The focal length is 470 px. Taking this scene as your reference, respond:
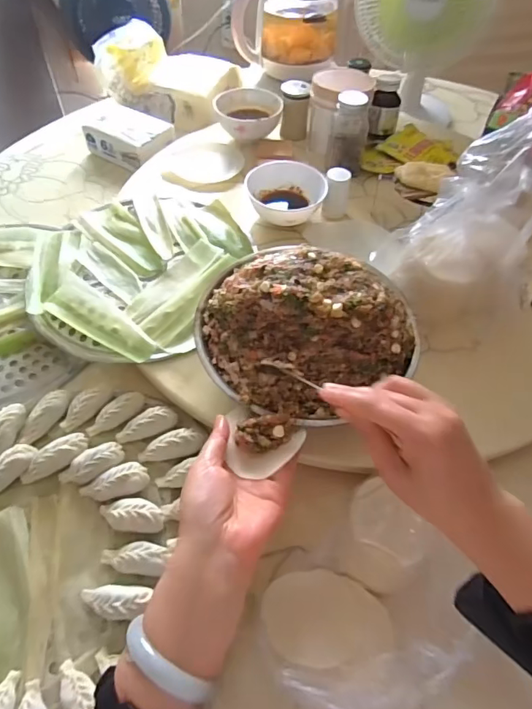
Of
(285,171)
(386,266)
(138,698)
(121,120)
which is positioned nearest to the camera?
(138,698)

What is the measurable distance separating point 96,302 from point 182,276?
0.110m

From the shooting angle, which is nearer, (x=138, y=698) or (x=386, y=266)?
(x=138, y=698)

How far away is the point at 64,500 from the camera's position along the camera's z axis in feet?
1.524

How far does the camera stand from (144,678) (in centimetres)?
30.3

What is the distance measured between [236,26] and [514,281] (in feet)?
2.325

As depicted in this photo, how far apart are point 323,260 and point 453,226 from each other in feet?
0.506

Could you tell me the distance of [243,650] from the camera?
408mm

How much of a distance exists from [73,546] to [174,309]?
260 millimetres

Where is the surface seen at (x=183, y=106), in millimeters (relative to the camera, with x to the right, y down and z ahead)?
(-145, -438, 802)

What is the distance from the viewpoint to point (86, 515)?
1.500 feet

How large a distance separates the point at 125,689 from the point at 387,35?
88.5 cm

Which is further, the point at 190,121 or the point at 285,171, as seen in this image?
the point at 190,121

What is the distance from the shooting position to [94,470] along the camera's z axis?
0.466 meters

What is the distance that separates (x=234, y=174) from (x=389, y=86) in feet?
0.927

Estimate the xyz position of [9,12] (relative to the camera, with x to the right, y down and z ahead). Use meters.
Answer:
(-0.646, -0.863, 1.124)

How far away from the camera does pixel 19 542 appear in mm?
437

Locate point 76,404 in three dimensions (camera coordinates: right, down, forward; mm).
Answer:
(-199, 50, 504)

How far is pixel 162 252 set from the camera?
59.8cm

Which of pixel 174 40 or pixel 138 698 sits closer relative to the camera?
pixel 138 698

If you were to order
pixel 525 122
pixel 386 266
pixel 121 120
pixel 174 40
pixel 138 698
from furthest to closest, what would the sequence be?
1. pixel 174 40
2. pixel 121 120
3. pixel 386 266
4. pixel 525 122
5. pixel 138 698

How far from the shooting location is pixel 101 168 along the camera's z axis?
77.4 cm

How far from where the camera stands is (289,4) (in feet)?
2.680
